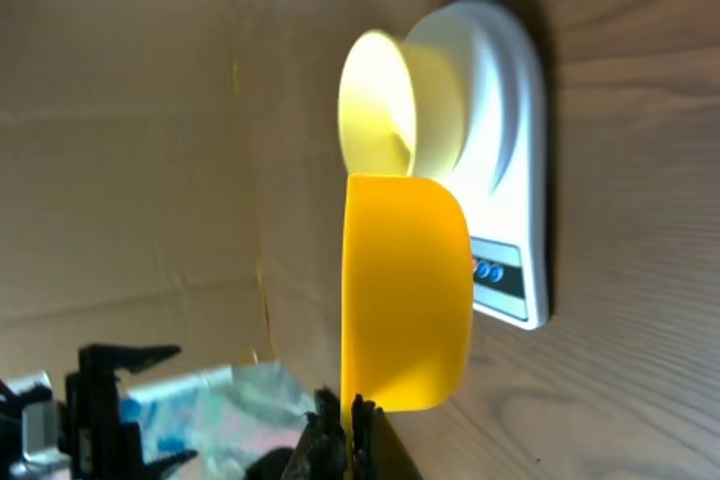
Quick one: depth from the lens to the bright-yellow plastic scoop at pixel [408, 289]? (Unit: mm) Approximately 107 millimetres
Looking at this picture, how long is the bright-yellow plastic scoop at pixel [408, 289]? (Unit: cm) Approximately 5.3 centimetres
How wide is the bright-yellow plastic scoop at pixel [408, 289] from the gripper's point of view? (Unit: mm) Approximately 29 millimetres
